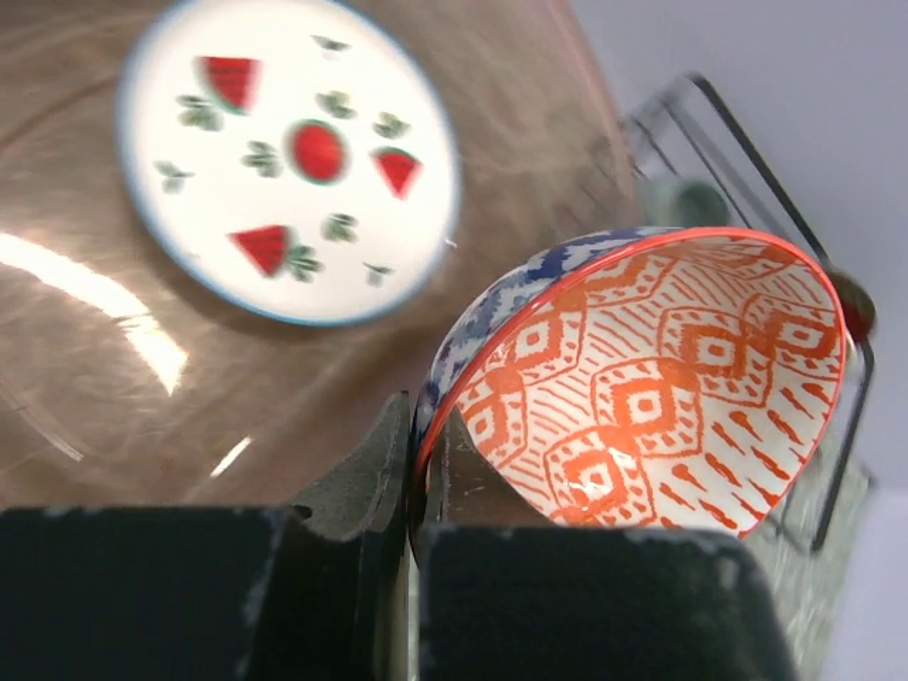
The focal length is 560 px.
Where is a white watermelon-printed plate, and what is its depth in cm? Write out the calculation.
Position in the image: (288, 148)
Opposite edges: (124, 162), (458, 162)
Span in pixels = 458 - 124 = 334 px
Physical span: about 20.9 cm
Depth = focal length * physical span / span in pixels = 560 * 20.9 / 334 = 35.0 cm
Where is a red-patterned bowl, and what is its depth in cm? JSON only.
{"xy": [660, 389], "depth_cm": 17.9}
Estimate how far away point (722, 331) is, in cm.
16.4
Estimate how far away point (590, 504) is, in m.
0.182
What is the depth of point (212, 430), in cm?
35.3
